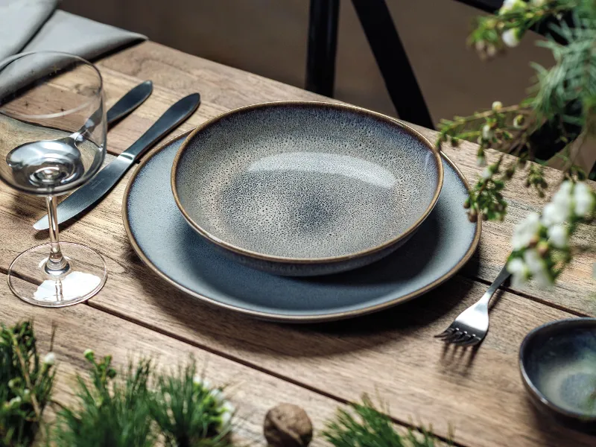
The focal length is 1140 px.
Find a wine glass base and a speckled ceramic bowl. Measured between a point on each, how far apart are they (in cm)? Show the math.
Wine glass base: at (59, 285), depth ≈ 84.1 cm
Speckled ceramic bowl: at (305, 185), depth ≈ 92.3 cm
Gap in the image plane ≈ 19.8 cm
Depth gap = 92.3 - 84.1 = 8.2 cm
Straight-line distance = √(gap in the image plane² + depth gap²) = √(19.8² + 8.2²) = 21.4 cm
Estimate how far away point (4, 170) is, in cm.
80.1
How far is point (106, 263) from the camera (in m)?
0.86
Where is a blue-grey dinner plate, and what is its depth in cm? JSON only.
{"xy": [278, 290], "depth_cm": 82.1}
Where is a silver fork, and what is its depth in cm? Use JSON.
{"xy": [474, 318], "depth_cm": 81.7}
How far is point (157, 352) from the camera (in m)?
0.79
